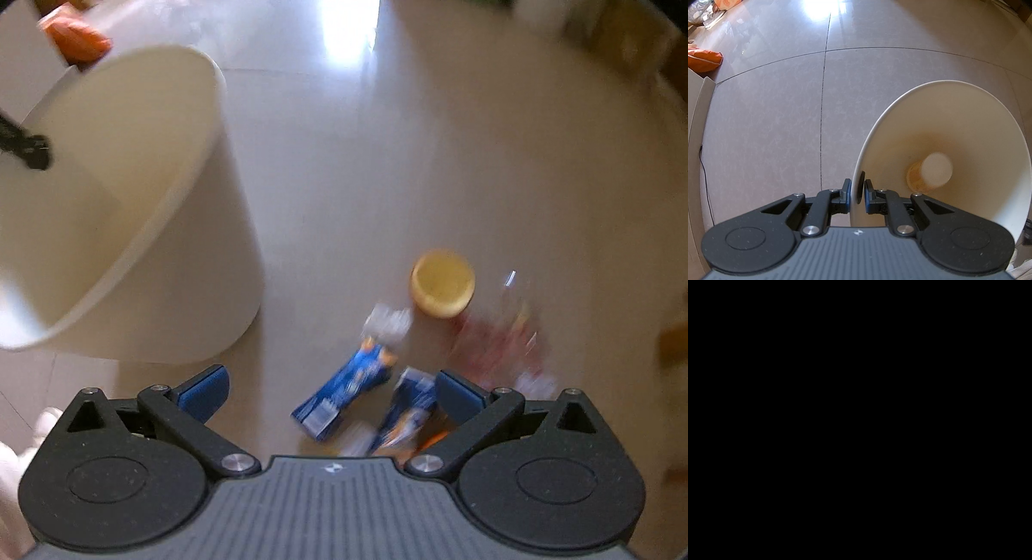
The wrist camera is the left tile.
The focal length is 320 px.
Is it the spot at pixel 350,169 or the orange lid at 444,284 that's closer to the camera?
the orange lid at 444,284
Is it the white crumpled scrap at 387,323 or the spot at pixel 301,78 that's closer to the camera?
the white crumpled scrap at 387,323
Is it the spot at pixel 268,306 or the spot at pixel 354,130 that's closer to the camera?
the spot at pixel 268,306
Along the viewing direction, how far away is the spot at pixel 422,364?
357 millimetres
Give me the range from the camera to the spot at pixel 322,300.
375 millimetres
What's the camera depth reading for the spot at pixel 313,270?
384 millimetres
